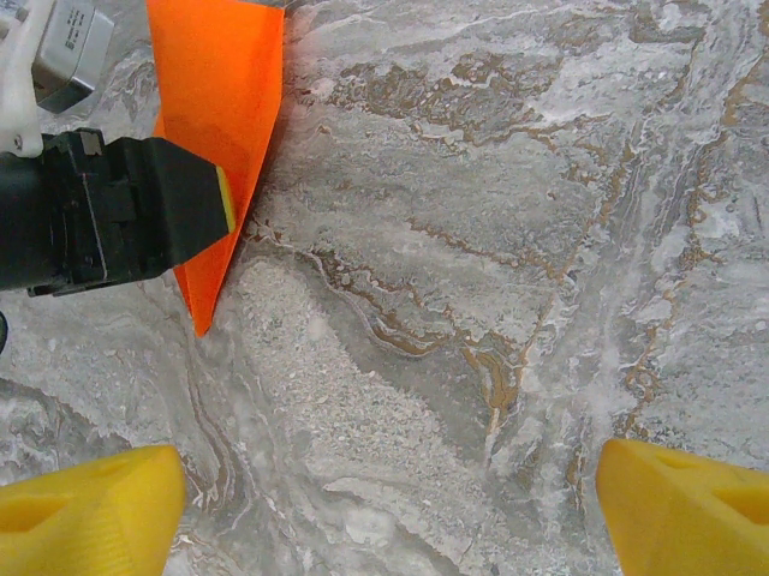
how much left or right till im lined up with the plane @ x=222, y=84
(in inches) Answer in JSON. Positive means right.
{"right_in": -3.7}
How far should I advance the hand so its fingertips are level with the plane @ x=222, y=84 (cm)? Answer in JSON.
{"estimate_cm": 22.2}
